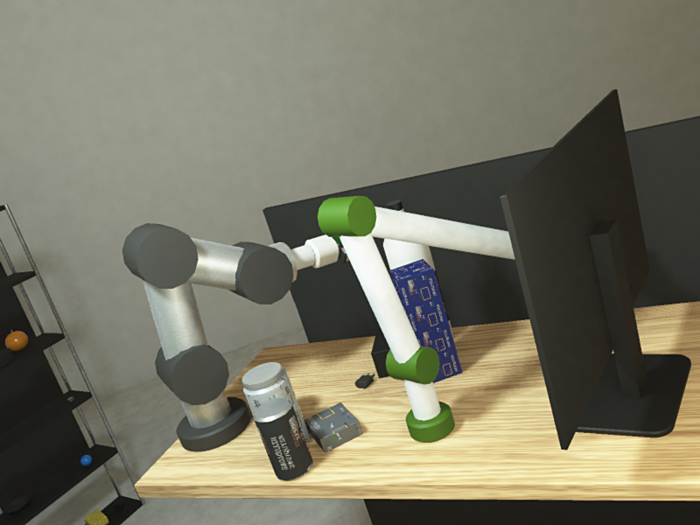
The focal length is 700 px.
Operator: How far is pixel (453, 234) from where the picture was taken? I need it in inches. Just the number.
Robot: 42.9
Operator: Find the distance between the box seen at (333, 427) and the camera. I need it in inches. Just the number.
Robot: 47.6
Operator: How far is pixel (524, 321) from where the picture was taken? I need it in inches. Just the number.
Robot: 56.4
